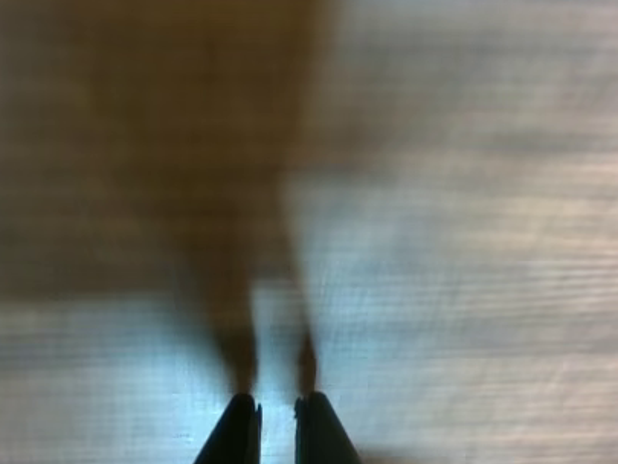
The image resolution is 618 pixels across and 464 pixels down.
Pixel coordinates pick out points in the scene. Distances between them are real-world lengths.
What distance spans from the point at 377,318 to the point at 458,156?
0.032 meters

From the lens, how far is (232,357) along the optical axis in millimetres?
92

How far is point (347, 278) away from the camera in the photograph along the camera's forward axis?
0.087 m

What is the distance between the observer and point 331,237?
8.3 cm

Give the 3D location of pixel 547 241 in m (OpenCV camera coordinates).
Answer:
(0.041, 0.002, 0.089)

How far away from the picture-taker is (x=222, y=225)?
7.9 centimetres

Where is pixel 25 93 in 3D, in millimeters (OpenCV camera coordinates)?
(-39, -19, 66)

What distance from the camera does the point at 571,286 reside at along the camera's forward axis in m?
0.094

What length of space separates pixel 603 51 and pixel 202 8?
0.057 m

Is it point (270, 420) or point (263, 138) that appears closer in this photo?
point (263, 138)

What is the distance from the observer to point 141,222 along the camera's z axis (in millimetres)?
77

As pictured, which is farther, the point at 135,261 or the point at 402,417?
the point at 402,417

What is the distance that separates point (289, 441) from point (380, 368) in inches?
1.05

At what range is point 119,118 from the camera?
0.069 metres

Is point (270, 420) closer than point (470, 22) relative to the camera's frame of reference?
No

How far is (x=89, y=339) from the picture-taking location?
0.283 feet

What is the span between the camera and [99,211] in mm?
75

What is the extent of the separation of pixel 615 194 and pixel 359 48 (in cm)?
5.1

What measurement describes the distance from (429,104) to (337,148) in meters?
0.015

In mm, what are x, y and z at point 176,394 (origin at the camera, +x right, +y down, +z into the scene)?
(-26, 32, 95)

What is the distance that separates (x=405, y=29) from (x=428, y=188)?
24 mm
